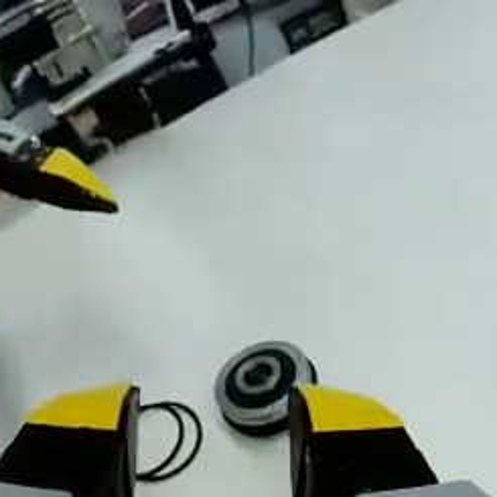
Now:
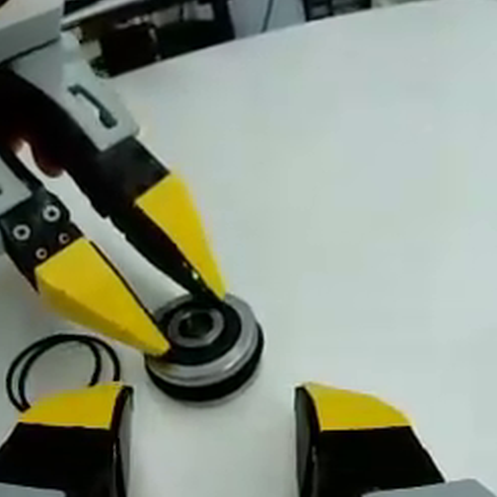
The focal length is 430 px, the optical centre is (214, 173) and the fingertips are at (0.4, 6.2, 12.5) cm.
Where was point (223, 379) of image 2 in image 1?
[285, 415]
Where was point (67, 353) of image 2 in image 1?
[153, 421]
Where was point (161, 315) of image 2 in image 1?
[228, 370]
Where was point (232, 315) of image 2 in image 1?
[287, 360]
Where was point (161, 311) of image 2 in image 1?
[228, 366]
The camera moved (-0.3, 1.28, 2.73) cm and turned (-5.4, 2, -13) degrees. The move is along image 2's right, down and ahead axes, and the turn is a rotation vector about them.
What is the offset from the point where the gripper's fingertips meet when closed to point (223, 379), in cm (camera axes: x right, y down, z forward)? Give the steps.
Same point in image 1: (285, 415)
Lens distortion: too large to triangulate
Depth by eye ≈ 12.6 cm
Right of the camera ≈ 0.3 cm
Down from the camera ≈ 6.5 cm
From the fingertips = (right, down, depth) - fingertips = (0.3, 6.5, 12.6) - (0.4, 6.2, 12.5) = (-0.1, 0.3, 0.1) cm
Is that point where the fingertips would close? yes
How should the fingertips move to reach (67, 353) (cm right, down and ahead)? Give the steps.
Same point in image 1: (153, 421)
Lens distortion: too large to triangulate
Depth by eye ≈ 16.2 cm
Right of the camera ≈ -6.1 cm
Down from the camera ≈ 7.6 cm
From the fingertips = (right, down, depth) - fingertips = (-6.1, 7.6, 16.2) - (0.4, 6.2, 12.5) = (-6.5, 1.4, 3.7) cm
Is that point where the fingertips would close? no
